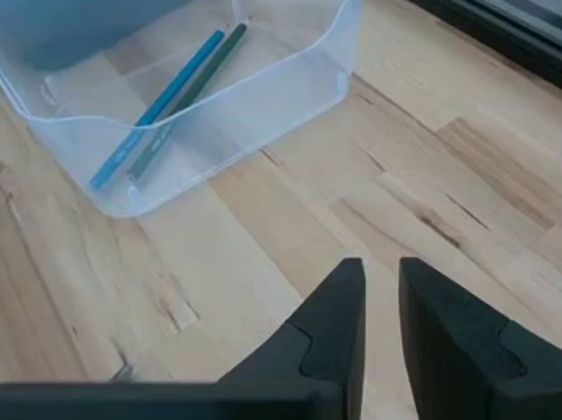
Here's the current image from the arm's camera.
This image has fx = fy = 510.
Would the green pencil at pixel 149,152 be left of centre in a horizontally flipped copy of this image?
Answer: no
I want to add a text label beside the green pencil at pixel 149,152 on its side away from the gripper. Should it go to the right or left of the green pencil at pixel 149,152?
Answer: left
